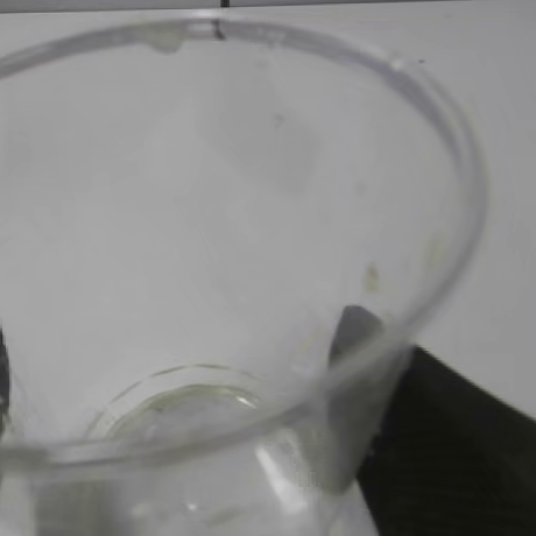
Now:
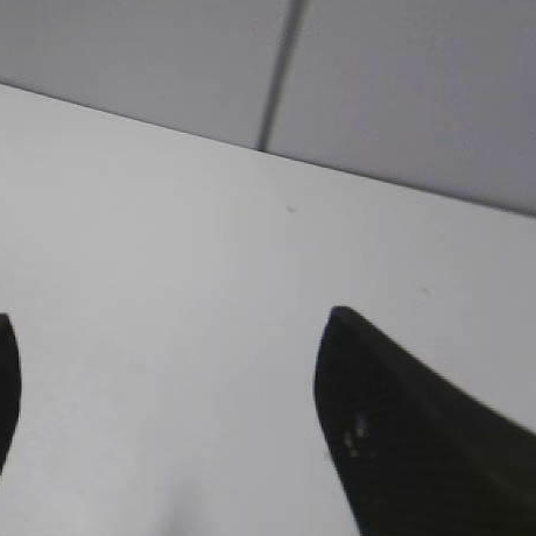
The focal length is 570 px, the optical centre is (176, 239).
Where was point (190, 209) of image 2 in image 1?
[170, 56]
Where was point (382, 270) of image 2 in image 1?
[376, 61]
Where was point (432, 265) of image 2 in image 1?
[427, 50]
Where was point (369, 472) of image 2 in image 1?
on the gripper
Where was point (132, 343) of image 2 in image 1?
[124, 151]
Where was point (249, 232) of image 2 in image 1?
[233, 60]
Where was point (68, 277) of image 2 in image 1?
[50, 119]
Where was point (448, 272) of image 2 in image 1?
[443, 51]
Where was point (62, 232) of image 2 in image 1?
[40, 91]
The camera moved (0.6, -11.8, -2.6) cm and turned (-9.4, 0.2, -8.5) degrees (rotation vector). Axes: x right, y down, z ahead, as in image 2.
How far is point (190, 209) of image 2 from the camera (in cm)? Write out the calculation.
In image 1: (170, 56)
Lens distortion: small
Without the rotation = (170, 56) rotated by (9.4, -0.2, 8.5) degrees = (204, -52)
Disparity in y = -52 - 209 = -261 px
Pixels from centre = -52 - 239 = -291 px
Depth = (focal length * move down - pixels from centre * move ahead) / disparity = (570 * (-11.8) - (-291) * (-2.6)) / (-261) = (-6726 - 756.6) / (-261) = -7482.6 / (-261) = 28.7 cm
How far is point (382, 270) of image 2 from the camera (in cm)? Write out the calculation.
In image 1: (376, 61)
Lens distortion: small
Without the rotation = (376, 61) rotated by (9.4, -0.2, 8.5) degrees = (419, -13)
Disparity in y = -13 - 270 = -283 px
Pixels from centre = -13 - 239 = -252 px
Depth = (focal length * move down - pixels from centre * move ahead) / disparity = (570 * (-11.8) - (-252) * (-2.6)) / (-283) = (-6726 - 655.2) / (-283) = -7381.2 / (-283) = 26.1 cm
